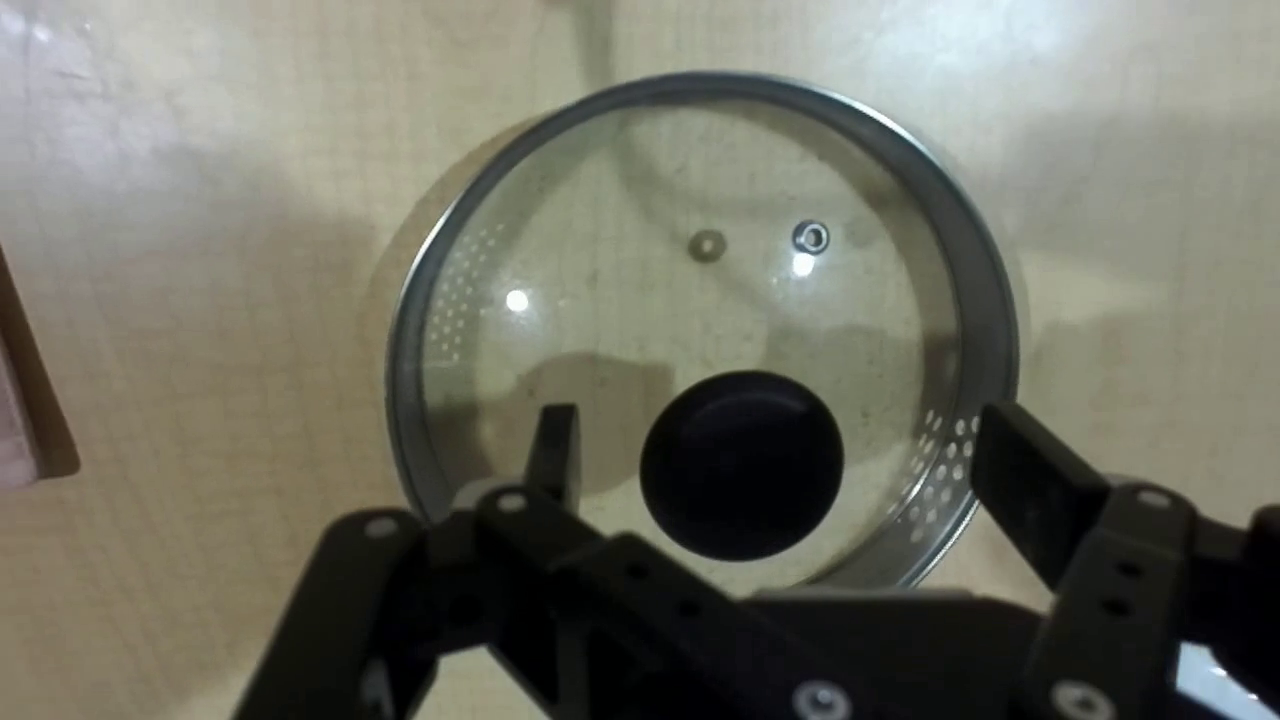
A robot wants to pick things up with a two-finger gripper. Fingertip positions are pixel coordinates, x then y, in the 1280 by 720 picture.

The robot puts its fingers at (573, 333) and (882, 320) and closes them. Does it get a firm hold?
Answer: No

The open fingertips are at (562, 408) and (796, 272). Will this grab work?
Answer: No

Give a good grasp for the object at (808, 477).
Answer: [[607, 487], [840, 371]]

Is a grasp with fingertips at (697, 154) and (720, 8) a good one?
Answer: Yes

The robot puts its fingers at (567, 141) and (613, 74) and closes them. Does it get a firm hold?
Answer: No

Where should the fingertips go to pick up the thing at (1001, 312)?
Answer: [[791, 141], [822, 53]]

